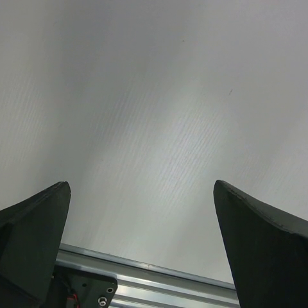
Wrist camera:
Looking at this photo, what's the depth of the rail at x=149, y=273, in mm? 389
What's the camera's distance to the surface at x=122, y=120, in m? 0.297
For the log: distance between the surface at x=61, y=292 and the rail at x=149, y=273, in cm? 13.1
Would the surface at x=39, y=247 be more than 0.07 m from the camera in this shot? yep
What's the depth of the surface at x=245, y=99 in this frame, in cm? 31.9
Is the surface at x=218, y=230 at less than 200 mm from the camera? nope
